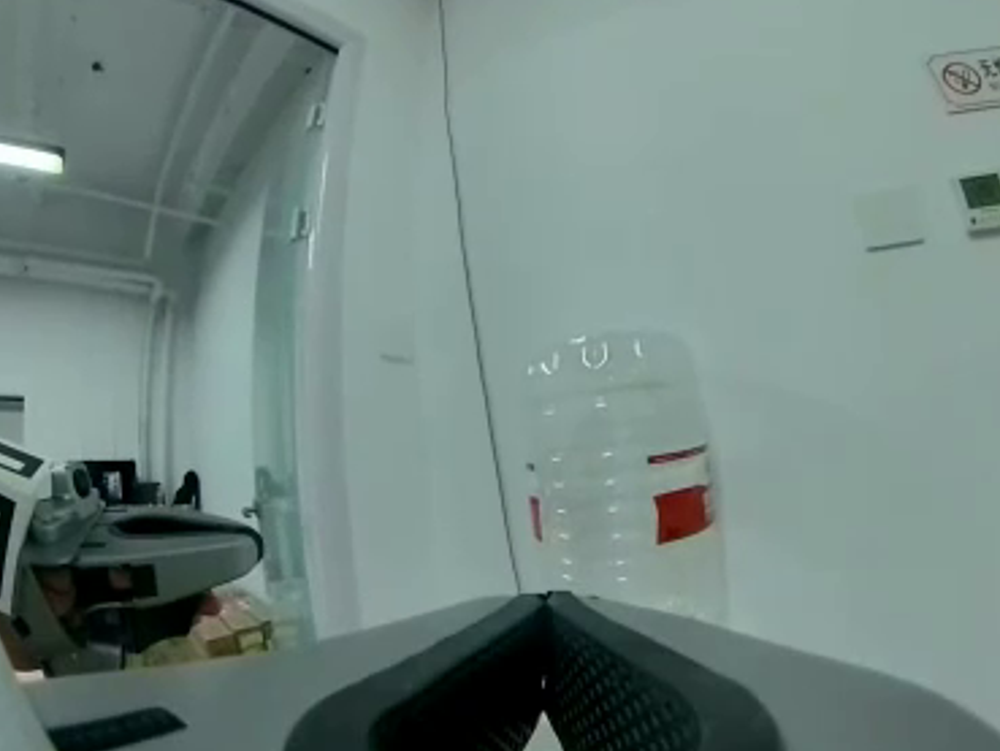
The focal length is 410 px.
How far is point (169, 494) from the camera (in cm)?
304.8
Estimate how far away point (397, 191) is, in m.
1.015
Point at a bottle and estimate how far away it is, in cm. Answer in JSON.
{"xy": [621, 470], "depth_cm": 45.2}
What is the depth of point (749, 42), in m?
0.570
